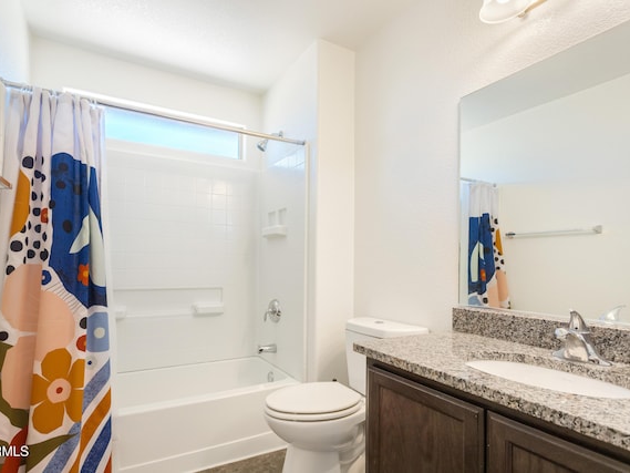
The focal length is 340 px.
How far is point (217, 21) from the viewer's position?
76.2 inches

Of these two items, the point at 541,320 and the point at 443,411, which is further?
the point at 541,320

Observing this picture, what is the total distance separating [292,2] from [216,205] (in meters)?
1.53

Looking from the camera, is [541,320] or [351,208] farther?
[351,208]

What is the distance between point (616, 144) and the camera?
1.12 m

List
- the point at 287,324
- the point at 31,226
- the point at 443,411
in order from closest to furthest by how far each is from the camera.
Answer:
1. the point at 443,411
2. the point at 31,226
3. the point at 287,324

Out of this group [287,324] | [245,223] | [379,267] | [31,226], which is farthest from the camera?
[245,223]

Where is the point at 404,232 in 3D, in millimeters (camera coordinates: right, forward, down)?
(473, 1814, -23)

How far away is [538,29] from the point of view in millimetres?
1293

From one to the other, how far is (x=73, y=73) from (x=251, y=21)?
129 centimetres

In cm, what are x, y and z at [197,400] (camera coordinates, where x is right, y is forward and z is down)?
(-64, 181, 89)

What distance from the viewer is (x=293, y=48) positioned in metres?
2.21

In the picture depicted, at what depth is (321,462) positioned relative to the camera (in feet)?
4.79

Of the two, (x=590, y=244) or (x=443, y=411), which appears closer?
(x=443, y=411)

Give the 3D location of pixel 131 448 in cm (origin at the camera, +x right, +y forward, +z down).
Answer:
(-91, 164, 105)

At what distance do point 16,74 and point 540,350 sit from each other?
104 inches

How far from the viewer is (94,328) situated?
5.01ft

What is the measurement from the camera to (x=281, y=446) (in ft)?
6.61

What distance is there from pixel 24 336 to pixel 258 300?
1.66 meters

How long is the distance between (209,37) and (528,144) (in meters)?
1.88

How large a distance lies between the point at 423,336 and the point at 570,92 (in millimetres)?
1036

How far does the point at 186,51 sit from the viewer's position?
2244 mm

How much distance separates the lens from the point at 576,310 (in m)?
1.17
